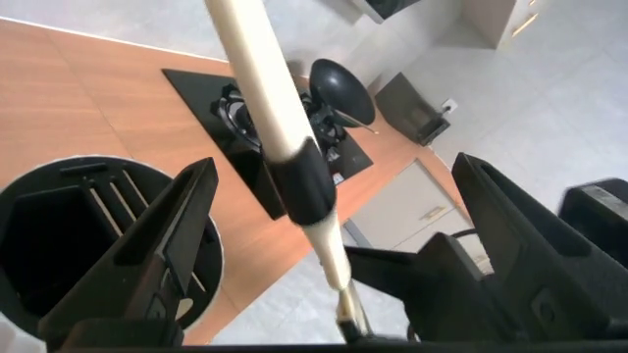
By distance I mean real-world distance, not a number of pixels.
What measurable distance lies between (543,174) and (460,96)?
0.616 metres

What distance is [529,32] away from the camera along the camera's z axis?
1618mm

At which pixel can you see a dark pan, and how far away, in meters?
(342, 88), 1.040 meters

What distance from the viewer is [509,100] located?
1723 mm

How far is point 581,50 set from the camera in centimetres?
154.7

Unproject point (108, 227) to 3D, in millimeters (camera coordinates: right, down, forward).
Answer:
(-132, 30, 205)

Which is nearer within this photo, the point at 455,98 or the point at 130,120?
the point at 130,120

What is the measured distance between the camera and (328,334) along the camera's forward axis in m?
1.661

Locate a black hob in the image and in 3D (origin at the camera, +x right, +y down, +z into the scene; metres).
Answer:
(196,88), at (-0.249, -0.199, 0.686)

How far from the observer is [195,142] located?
0.602 m

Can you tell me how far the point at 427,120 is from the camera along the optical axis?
69.39 inches

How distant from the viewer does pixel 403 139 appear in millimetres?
1732

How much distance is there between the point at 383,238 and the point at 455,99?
3.063 ft

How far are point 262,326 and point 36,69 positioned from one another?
49.56 inches

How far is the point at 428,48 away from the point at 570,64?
2.274ft

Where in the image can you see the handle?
(261,88)

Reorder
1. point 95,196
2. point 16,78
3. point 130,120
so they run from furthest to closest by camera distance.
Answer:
point 130,120 > point 16,78 > point 95,196

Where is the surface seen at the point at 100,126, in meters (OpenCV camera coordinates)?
(-0.327, -0.086, 0.490)

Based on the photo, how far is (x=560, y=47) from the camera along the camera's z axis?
157.9cm
